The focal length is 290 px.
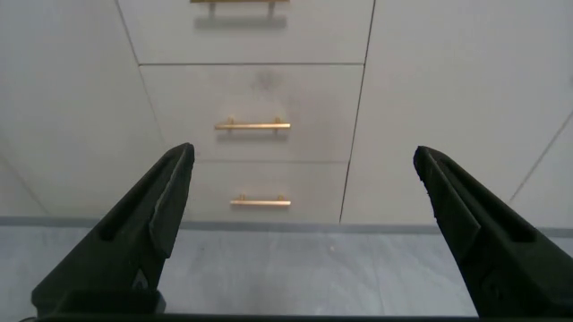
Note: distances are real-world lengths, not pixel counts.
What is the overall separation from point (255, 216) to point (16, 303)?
2.198ft

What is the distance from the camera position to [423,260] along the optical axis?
2.655 ft

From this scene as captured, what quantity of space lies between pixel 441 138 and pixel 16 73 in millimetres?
883

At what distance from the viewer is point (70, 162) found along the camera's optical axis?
72.4 centimetres

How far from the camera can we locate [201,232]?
0.90 m

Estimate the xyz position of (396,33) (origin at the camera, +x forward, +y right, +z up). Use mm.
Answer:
(504, 191, 219)

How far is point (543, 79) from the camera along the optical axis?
0.56m

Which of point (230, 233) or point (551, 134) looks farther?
point (230, 233)

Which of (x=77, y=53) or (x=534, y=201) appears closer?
(x=77, y=53)

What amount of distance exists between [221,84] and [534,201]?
0.88 meters

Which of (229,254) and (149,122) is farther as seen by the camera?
(229,254)

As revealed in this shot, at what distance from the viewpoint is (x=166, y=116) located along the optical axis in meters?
0.62

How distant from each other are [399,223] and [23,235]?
3.833 feet

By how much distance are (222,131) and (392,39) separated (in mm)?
381

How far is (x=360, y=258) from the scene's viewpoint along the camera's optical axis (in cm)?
82.0

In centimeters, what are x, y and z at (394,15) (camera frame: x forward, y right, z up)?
(48.5, 18.1, 24.1)

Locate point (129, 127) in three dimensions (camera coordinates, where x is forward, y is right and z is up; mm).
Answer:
(644, -345, 72)

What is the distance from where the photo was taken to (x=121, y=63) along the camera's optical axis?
1.784 ft

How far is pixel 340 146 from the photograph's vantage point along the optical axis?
666 mm

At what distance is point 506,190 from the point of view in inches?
30.11

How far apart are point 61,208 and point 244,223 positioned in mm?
543
